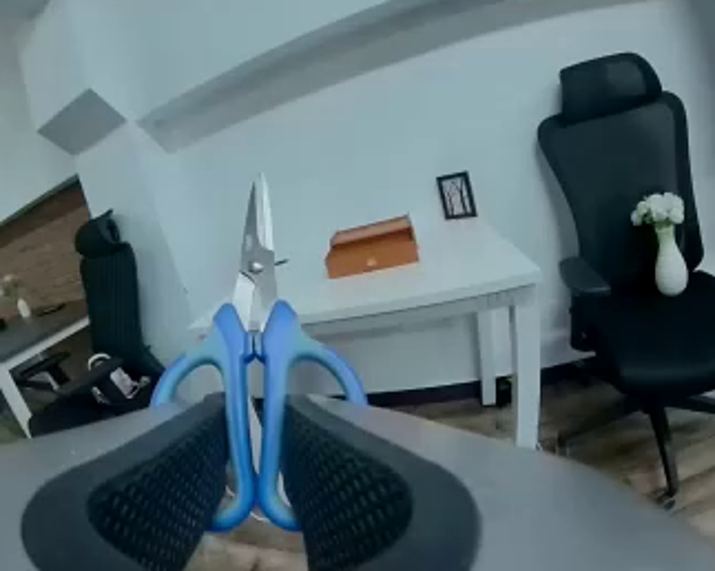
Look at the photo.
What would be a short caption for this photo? Robot gripper holding blue-handled scissors
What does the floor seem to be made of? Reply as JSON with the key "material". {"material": "wood"}
Point (116,184) is further than point (421,299) by how much? Around 16.2 inches.
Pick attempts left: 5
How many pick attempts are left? There are 5 pick attempts left.
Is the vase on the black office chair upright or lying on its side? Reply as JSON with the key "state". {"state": "upright"}
Checking: how far is point (255,87) from my camera right now? Around 44.8 inches.
